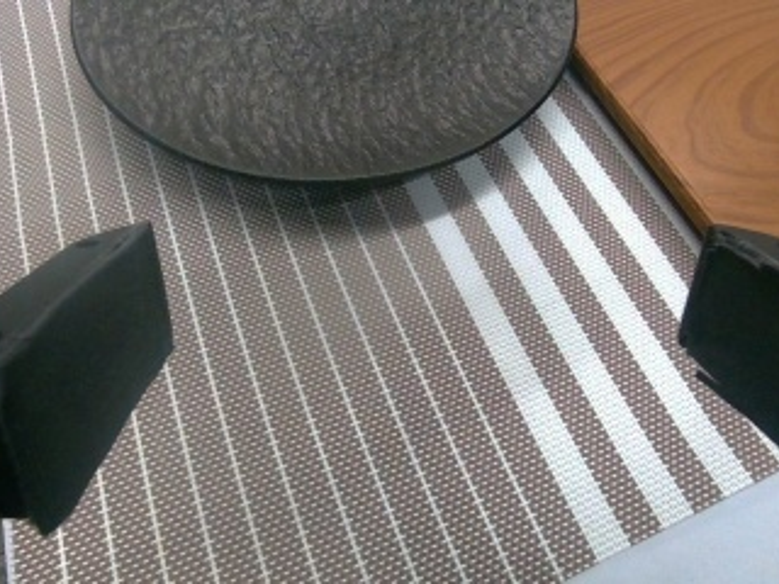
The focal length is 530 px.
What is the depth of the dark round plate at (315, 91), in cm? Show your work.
Physical span ≈ 16.4 cm
Edges: (98, 91), (548, 91)
Apparent span = 548 - 98 = 450 px
Distance = focal length * physical span / apparent span = 530 * 16.4 / 450 = 19.3 cm
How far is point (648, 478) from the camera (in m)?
0.159
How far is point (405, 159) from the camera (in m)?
0.184
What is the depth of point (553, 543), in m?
0.150
